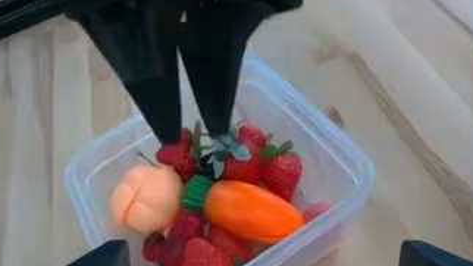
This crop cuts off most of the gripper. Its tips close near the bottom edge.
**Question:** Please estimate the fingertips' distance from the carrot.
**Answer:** 20.9 cm.

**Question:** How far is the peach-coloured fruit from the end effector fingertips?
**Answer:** 24.3 cm.

